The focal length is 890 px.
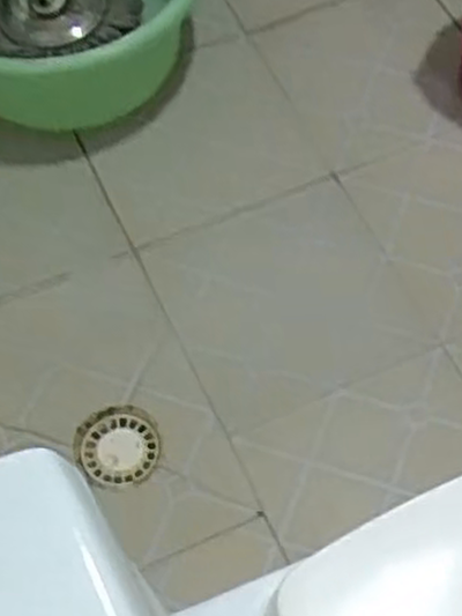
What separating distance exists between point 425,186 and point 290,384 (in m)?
0.336

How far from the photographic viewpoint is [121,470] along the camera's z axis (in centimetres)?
104.6

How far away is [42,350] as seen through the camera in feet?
3.657

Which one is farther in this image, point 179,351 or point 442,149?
point 442,149

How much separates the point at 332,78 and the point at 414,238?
0.957ft

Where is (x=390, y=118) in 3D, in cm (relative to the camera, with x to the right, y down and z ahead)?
(22.3, -25.7, 127.3)

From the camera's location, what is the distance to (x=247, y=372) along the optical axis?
1.085m

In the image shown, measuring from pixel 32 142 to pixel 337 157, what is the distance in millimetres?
411

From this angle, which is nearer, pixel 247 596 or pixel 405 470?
pixel 247 596

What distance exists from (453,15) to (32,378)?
809 millimetres

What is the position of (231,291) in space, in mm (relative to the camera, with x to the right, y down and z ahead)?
(2, -18, 1156)

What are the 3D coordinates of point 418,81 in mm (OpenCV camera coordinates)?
(264, -311, 1290)

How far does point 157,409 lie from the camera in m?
1.080

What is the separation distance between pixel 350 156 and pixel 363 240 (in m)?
0.150

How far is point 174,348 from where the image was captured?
1.113 m

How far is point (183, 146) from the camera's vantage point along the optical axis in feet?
4.154

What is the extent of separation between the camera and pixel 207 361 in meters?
1.102

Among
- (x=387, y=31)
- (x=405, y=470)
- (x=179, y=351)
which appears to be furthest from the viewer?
(x=387, y=31)

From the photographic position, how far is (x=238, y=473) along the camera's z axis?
3.293 ft

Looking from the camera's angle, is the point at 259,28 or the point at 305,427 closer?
the point at 305,427

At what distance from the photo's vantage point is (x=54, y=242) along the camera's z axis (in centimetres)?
119.4

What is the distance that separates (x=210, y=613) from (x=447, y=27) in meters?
1.039

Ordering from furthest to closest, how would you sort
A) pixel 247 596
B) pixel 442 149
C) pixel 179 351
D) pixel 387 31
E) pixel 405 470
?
pixel 387 31 → pixel 442 149 → pixel 179 351 → pixel 405 470 → pixel 247 596
